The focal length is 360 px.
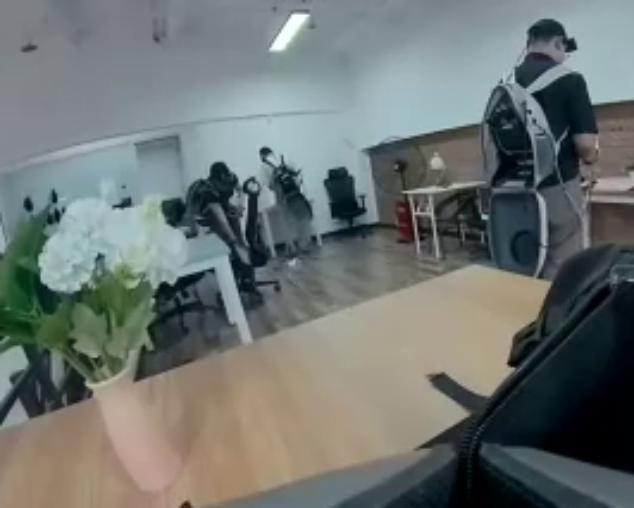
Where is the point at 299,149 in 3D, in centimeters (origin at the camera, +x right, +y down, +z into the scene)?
(-31.3, -159.7, 565.8)

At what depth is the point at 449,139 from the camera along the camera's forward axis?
151.36 inches

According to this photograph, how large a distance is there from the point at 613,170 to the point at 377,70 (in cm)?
356.4

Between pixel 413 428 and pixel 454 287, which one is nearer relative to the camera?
pixel 413 428

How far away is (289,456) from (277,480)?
0.109ft

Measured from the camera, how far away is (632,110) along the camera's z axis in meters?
1.911

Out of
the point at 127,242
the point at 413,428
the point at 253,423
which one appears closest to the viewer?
the point at 127,242

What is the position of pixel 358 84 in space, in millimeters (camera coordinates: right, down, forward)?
(512, -2584, 5329)

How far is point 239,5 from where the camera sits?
4.337 m

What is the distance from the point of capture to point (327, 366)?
0.523 meters

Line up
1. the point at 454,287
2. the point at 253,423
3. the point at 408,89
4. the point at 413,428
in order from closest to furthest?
1. the point at 413,428
2. the point at 253,423
3. the point at 454,287
4. the point at 408,89

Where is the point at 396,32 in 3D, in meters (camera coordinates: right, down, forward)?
(0.839, -2.872, 4.233)

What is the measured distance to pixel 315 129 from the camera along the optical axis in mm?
5678

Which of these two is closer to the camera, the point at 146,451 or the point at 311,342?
the point at 146,451

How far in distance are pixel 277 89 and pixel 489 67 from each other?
3355mm

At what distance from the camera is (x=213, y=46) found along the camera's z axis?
204.31 inches

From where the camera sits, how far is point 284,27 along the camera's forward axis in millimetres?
4107

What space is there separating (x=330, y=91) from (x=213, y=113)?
1773 mm

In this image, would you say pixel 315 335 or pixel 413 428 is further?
pixel 315 335

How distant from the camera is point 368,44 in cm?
485.6

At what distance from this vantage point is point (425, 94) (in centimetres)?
401.7

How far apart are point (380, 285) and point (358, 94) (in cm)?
345.6

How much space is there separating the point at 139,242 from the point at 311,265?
4.227 meters
